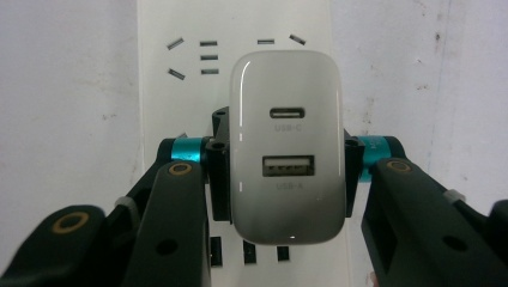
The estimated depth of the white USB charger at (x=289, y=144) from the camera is 3.0 in.
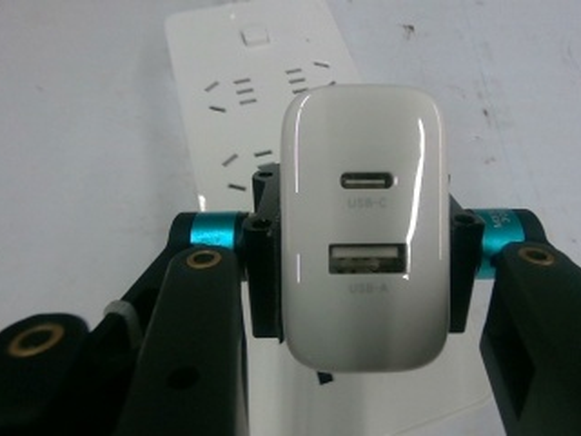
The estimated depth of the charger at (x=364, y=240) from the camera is 3.0 in.
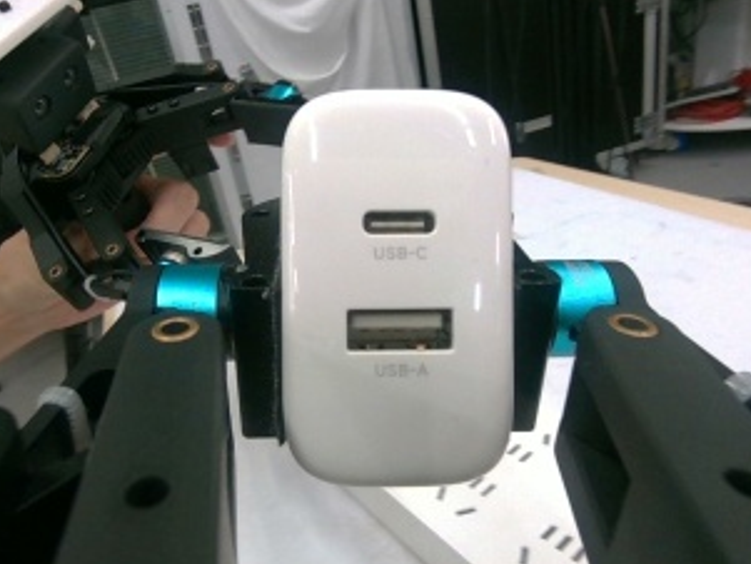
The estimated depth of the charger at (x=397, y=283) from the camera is 3.0 in.
